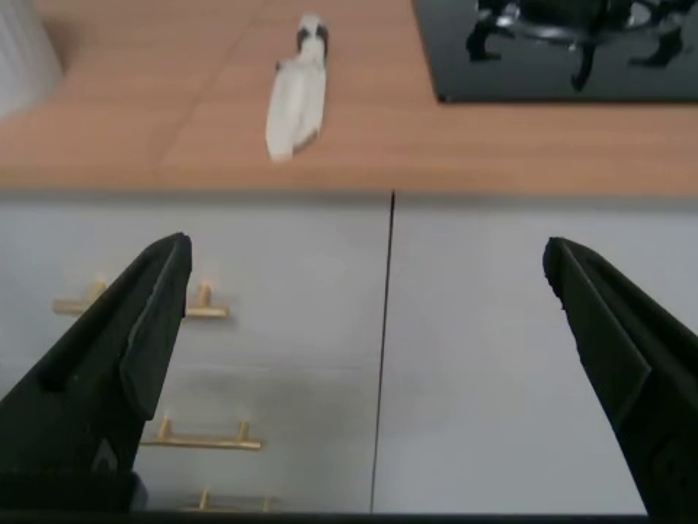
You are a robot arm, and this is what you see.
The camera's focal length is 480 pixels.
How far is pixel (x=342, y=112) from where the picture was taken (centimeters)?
33.4 centimetres.

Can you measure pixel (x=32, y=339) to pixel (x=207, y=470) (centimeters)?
31.4 centimetres.

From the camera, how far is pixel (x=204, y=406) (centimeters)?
58.6 centimetres.

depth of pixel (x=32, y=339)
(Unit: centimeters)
47.3 centimetres.

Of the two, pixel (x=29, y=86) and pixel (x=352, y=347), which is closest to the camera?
Pixel (x=29, y=86).

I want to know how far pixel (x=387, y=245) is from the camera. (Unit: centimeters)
36.3 centimetres.

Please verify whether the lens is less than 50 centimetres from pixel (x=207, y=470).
No.

